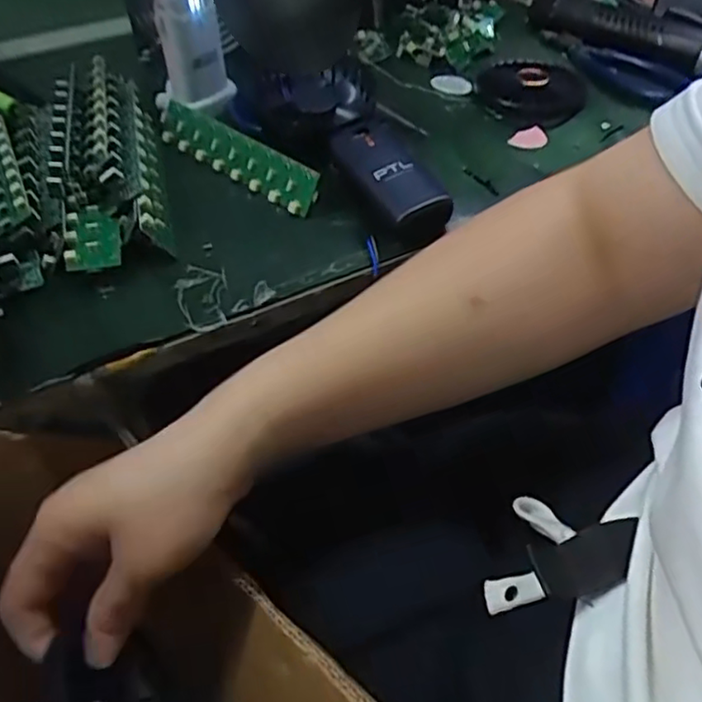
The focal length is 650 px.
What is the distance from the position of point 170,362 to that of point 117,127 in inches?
7.19

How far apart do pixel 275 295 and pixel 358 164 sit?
0.343 feet

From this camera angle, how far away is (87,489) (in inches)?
11.66

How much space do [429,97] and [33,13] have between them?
65.8cm

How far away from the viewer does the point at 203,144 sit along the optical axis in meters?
0.462

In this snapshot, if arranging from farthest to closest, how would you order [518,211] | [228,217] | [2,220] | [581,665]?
[228,217]
[2,220]
[518,211]
[581,665]

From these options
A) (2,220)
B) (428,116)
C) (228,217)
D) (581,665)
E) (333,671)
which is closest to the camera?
(581,665)

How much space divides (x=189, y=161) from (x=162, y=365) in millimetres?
181

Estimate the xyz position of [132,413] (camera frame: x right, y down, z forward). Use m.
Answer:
(-0.128, 0.036, 0.379)

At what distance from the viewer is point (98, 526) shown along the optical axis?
0.953 ft

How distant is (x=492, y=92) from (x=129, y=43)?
308 millimetres

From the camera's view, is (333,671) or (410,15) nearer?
(333,671)

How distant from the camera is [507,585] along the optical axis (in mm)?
313

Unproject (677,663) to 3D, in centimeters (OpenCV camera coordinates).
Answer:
(11.5, 11.0, 22.9)

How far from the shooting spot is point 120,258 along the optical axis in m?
0.385

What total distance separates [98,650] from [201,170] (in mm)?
313

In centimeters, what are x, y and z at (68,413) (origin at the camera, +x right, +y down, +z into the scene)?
(-15.4, 3.4, 35.4)

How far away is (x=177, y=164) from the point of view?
18.24 inches

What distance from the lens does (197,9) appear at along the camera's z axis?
468mm

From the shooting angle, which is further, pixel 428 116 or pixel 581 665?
pixel 428 116

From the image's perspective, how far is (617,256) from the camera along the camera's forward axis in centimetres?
33.2

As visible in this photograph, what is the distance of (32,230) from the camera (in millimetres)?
387

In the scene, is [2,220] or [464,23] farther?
[464,23]
